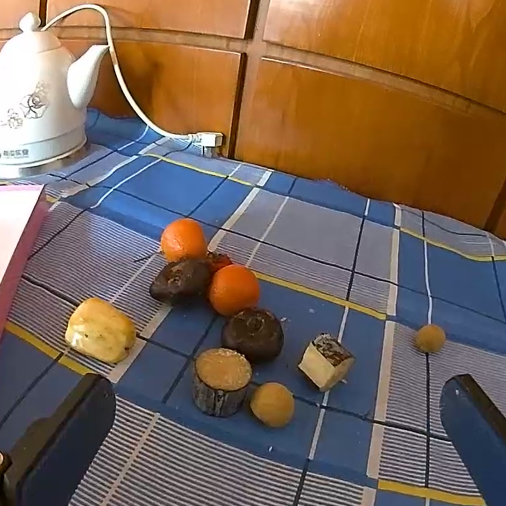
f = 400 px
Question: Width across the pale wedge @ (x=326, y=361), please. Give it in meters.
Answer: 0.033 meters

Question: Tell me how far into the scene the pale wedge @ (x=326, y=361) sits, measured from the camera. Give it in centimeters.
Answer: 24.5 centimeters

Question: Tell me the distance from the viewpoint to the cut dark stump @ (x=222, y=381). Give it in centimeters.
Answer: 22.0 centimeters

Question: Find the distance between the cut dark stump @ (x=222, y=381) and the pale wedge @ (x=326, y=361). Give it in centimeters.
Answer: 6.7 centimeters

